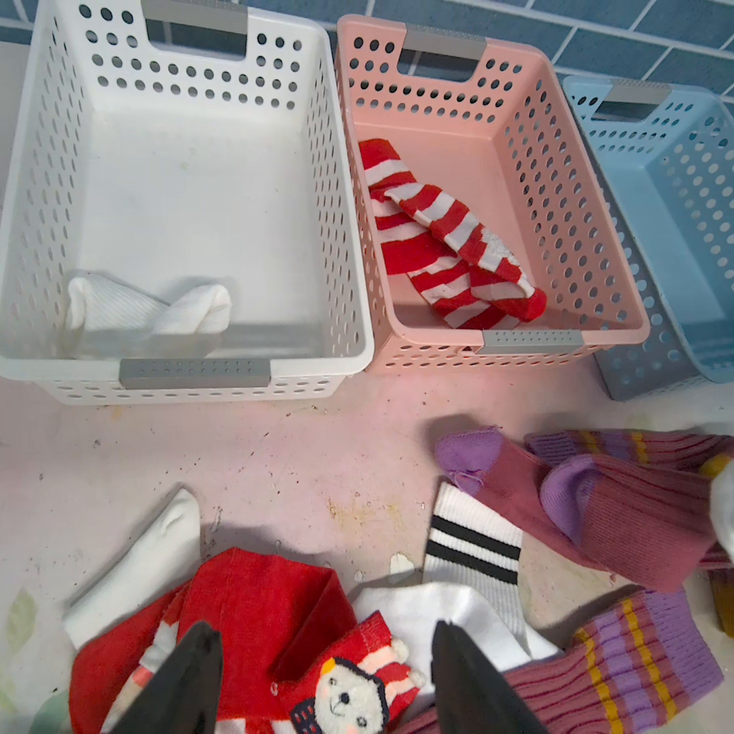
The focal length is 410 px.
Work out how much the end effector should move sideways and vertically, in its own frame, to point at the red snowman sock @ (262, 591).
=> left 3.9 centimeters, down 12.0 centimeters
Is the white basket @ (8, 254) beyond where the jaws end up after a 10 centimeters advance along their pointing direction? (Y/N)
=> Y
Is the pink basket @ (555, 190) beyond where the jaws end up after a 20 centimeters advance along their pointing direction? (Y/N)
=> Y
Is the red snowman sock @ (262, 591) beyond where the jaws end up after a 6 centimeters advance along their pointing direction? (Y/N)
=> Y
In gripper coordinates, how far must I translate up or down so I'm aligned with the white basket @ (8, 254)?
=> up 5.0 centimeters
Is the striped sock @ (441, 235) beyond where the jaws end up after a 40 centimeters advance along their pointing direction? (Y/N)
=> N
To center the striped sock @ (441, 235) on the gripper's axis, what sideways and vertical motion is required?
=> right 9.1 centimeters, up 4.5 centimeters
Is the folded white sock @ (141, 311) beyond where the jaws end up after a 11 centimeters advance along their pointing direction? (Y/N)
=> Y
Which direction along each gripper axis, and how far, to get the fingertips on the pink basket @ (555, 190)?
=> right 21.3 centimeters, up 7.3 centimeters, forward 36.0 centimeters
